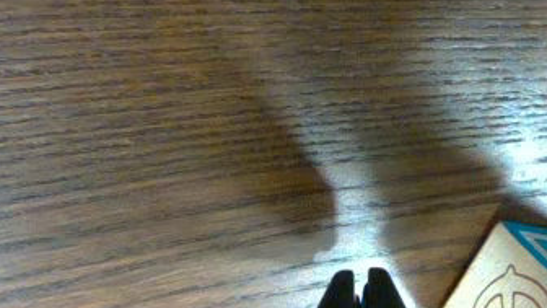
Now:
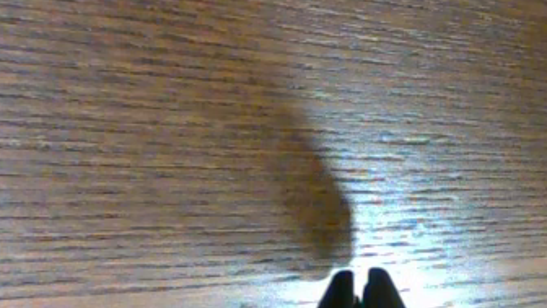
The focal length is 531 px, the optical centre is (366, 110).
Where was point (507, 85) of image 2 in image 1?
out of view
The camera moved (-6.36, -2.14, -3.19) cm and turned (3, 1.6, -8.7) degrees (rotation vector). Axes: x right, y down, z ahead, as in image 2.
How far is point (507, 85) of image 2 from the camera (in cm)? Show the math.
Match in image 1: out of view, so can't triangulate
Depth ~ 9.7 cm
